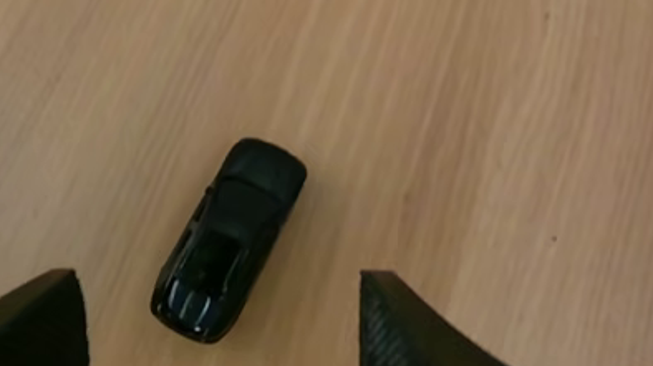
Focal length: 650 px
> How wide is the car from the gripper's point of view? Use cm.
2.7cm
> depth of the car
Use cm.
19.6cm
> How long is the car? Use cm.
6.6cm
